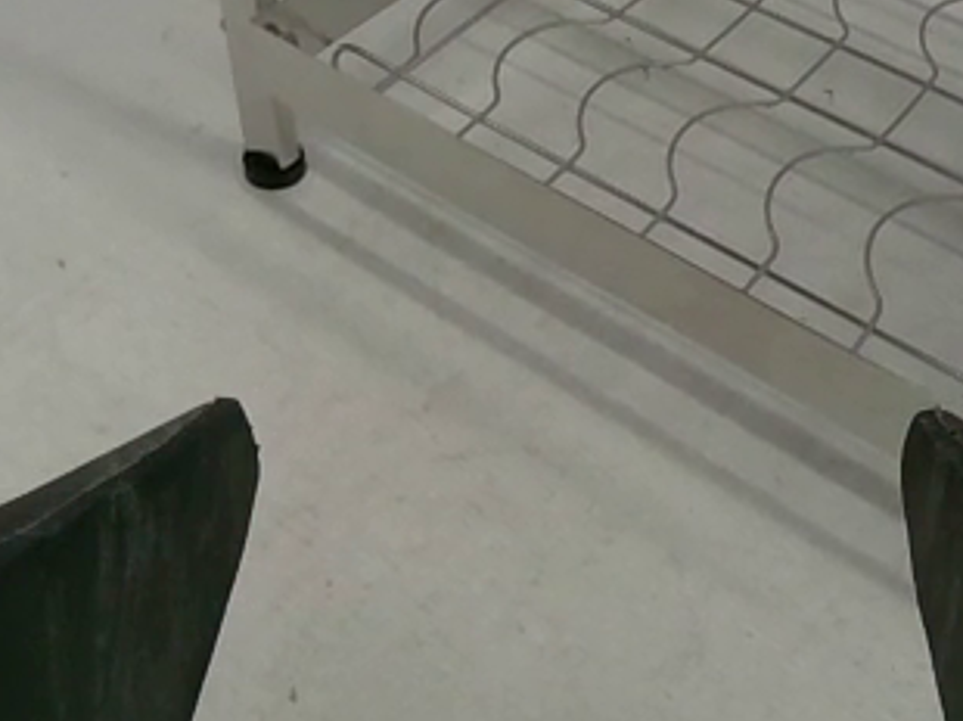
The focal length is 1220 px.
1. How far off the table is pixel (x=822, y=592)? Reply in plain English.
Its height is 0.000 m.
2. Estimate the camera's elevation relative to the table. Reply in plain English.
The camera is at 0.321 m.
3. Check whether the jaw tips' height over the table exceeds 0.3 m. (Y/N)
N
